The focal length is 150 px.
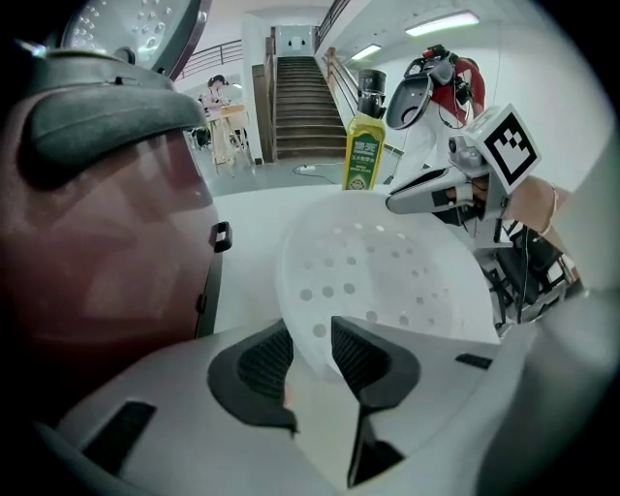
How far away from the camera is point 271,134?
1.721 m

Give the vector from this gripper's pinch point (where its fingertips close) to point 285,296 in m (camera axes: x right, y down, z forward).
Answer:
(-0.026, -0.016, -0.005)

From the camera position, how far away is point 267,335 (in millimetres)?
77

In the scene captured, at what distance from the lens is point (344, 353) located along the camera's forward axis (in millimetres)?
88

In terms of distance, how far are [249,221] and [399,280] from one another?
235 millimetres

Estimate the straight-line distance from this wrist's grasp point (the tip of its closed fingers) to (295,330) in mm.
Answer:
25

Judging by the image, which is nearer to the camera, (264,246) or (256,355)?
(256,355)

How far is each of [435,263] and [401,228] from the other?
0.068 m

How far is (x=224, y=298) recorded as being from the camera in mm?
142

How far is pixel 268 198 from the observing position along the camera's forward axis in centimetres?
27.4

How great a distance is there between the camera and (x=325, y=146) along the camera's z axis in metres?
1.963

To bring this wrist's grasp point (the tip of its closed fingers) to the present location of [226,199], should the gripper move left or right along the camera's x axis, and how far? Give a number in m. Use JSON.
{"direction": "left", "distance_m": 0.186}

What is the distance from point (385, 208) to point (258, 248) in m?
0.178

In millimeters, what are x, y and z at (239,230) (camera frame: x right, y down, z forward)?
(-109, -26, 214)

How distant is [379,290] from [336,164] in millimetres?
2042

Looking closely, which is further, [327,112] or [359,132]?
[327,112]

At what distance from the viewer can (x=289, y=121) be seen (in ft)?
6.605

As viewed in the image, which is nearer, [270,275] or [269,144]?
[270,275]

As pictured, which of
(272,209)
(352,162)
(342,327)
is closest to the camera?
(342,327)

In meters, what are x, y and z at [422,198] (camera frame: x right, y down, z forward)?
(0.131, -0.056, 0.139)

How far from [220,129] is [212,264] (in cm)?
235.9

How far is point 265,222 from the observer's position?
0.739ft

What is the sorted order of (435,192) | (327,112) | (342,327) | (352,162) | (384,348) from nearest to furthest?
(384,348) < (342,327) < (435,192) < (352,162) < (327,112)

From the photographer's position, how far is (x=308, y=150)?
1933mm

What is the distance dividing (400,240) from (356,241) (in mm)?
64

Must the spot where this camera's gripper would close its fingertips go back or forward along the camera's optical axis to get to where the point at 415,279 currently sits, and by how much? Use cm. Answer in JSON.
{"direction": "forward", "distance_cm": 4.8}

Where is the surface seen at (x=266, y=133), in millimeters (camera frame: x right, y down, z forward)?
(-564, -1503, 1599)
